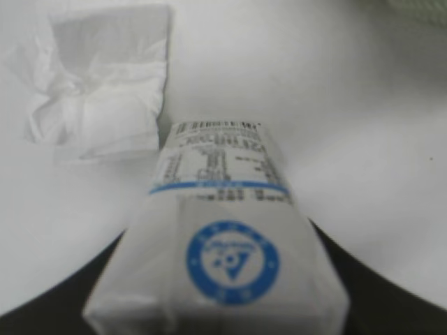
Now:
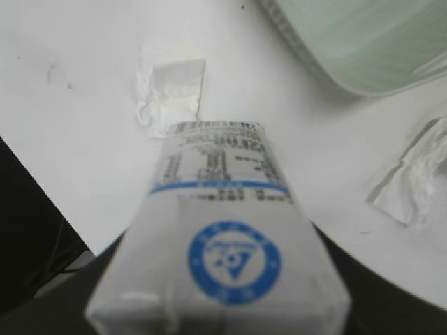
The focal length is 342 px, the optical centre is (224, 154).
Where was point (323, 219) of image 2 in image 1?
hidden
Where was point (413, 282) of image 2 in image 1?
out of view
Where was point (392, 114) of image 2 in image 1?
out of view
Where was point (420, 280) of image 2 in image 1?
out of view
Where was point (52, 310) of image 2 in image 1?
on the gripper
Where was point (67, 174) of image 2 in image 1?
out of view
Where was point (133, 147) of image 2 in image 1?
[49, 174]
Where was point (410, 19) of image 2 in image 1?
out of view
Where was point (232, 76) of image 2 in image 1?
[225, 41]
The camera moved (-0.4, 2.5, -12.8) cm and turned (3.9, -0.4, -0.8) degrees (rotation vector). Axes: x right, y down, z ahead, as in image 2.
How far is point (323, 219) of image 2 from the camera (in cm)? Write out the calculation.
Same point in image 1: hidden, so can't triangulate
Depth by eye ≈ 29.7 cm
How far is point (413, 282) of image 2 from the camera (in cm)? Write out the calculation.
Same point in image 1: out of view, so can't triangulate
Depth by eye ≈ 30.8 cm
